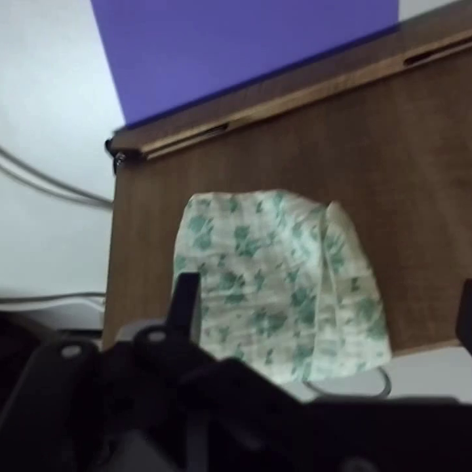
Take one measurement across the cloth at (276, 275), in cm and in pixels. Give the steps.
True span ≈ 13.7 cm
Endpoints: (267, 190), (289, 384)
Span in the image = √((289 − 267)² + (384 − 190)²) = 195 px
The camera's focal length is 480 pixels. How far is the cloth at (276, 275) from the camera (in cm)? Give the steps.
Depth = focal length × true span / span in the image = 480 × 13.7 / 195 = 33.7 cm
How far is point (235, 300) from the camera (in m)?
0.327
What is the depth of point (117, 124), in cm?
47.6
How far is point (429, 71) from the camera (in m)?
0.384
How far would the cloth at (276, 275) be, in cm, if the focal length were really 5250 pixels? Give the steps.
Depth = focal length × true span / span in the image = 5250 × 13.7 / 195 = 368.8 cm
